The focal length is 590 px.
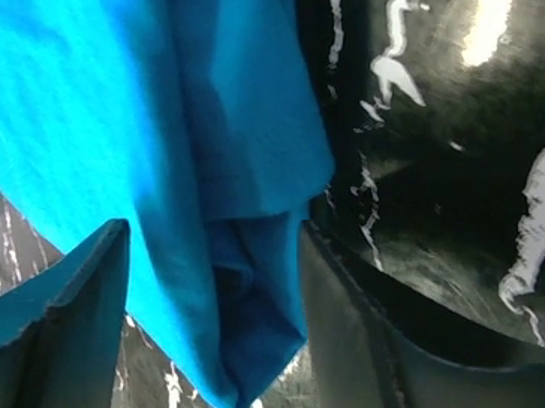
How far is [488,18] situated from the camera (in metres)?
0.11

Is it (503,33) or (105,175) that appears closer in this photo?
(503,33)

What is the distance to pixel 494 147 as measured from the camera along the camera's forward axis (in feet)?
0.38

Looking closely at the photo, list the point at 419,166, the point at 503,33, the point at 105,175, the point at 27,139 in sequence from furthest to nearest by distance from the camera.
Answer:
the point at 27,139 > the point at 105,175 > the point at 419,166 > the point at 503,33

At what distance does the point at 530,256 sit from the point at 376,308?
0.05 metres

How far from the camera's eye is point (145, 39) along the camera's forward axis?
0.11 meters

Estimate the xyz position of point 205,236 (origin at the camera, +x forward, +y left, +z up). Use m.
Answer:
(0.138, 0.016, -0.008)

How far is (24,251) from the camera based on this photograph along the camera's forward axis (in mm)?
382

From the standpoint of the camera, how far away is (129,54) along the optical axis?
4.53 inches

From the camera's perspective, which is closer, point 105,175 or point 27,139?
point 105,175

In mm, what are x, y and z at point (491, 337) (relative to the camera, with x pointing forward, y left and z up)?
(79, -28, -17)

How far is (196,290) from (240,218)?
2.1 cm

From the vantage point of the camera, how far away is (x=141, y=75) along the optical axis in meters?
0.12

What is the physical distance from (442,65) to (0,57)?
146mm

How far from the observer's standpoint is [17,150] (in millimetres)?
208

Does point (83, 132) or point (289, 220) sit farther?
point (83, 132)

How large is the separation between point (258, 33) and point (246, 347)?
0.275 ft

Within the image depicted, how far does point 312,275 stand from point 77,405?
0.05 metres

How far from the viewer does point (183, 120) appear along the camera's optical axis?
12.3 centimetres

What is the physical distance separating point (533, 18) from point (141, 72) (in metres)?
0.07

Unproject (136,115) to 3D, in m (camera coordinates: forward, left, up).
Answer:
(0.123, 0.029, 0.019)

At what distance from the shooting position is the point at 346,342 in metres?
0.09

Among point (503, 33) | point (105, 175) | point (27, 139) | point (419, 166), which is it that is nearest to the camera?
point (503, 33)
